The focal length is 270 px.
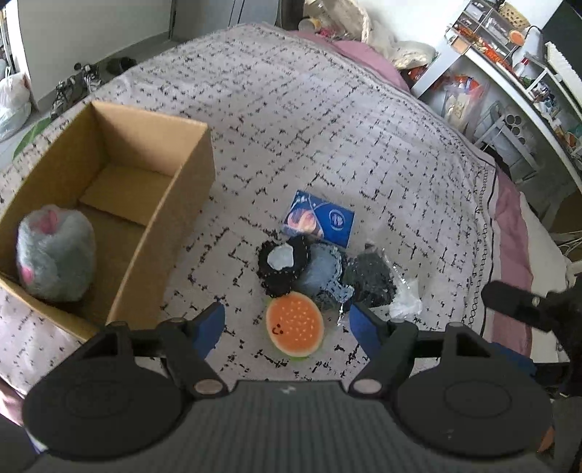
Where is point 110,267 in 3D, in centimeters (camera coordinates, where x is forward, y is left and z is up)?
(22.8, 17.7, -2.4)

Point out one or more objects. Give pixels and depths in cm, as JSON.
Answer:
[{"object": "bed", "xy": [327, 127], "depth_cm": 40.0}, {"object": "cardboard box", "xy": [160, 222], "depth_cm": 17.8}, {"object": "grey plush roll", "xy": [55, 255], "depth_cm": 15.6}, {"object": "orange watermelon cushion", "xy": [295, 326], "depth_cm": 22.0}, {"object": "blue packet", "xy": [320, 220], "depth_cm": 28.5}]

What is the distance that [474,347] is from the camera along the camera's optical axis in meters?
0.073

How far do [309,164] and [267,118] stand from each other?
106mm

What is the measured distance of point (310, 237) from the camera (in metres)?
0.274

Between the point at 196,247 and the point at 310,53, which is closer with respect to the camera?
the point at 196,247

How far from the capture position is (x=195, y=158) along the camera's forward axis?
0.207 m

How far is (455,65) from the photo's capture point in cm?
74.3

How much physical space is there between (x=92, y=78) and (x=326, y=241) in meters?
1.280

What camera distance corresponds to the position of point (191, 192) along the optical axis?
0.223 m

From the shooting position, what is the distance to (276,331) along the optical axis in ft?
0.714

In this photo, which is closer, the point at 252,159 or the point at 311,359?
the point at 311,359

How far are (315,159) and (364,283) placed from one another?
7.29 inches

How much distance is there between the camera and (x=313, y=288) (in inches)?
9.73

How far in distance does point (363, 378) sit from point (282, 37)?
709 mm

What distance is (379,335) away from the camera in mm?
100

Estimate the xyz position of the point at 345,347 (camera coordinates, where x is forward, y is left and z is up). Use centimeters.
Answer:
(25.1, -5.7, -10.4)

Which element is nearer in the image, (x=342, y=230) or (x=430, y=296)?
(x=342, y=230)
